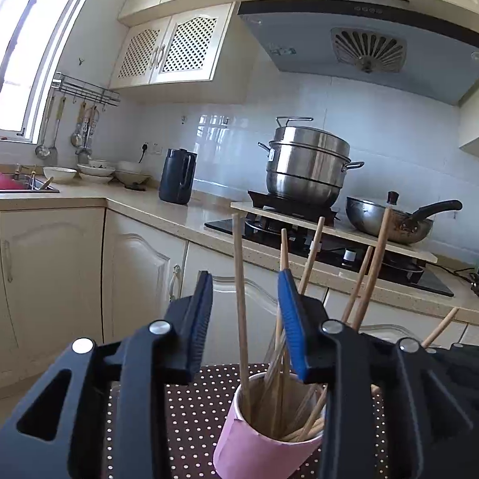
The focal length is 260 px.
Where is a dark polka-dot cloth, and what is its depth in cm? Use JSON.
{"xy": [198, 407], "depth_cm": 25.1}
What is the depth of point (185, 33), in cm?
107.2
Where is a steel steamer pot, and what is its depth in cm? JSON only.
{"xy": [308, 161], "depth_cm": 83.8}
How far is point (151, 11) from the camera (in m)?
1.080
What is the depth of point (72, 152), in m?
1.246
